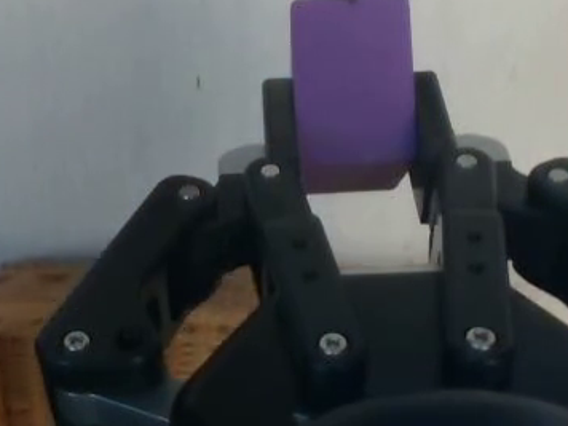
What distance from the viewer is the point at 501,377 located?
0.444 feet

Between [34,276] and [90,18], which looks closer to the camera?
[90,18]

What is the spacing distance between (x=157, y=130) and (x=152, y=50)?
3.6 cm

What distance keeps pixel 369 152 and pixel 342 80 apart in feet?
0.053

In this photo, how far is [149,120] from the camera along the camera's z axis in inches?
15.83

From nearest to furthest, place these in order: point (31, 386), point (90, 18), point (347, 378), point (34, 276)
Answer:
point (347, 378)
point (90, 18)
point (34, 276)
point (31, 386)

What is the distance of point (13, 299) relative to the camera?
0.384 m

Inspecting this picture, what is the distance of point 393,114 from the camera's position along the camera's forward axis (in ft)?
0.676

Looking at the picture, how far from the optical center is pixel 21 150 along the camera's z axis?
0.408 m

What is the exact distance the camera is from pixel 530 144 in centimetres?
41.4

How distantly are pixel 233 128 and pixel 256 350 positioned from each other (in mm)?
267

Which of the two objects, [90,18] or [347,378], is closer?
[347,378]

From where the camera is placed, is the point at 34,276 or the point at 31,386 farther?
the point at 31,386

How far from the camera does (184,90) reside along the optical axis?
15.56 inches

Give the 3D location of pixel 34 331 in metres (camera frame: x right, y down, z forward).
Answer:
(-0.099, 0.047, 0.378)

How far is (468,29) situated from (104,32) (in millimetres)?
141

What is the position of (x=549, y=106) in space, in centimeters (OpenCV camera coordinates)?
(10.6, -4.3, 40.5)

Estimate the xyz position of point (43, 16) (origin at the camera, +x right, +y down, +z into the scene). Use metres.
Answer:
(-0.093, -0.076, 0.376)

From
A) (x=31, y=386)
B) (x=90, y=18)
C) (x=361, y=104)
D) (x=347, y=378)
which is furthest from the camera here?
(x=31, y=386)

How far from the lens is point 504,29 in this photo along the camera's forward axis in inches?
15.19

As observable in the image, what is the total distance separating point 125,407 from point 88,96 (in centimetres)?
26.5

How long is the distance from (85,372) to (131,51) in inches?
10.07

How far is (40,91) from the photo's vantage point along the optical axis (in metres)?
0.394
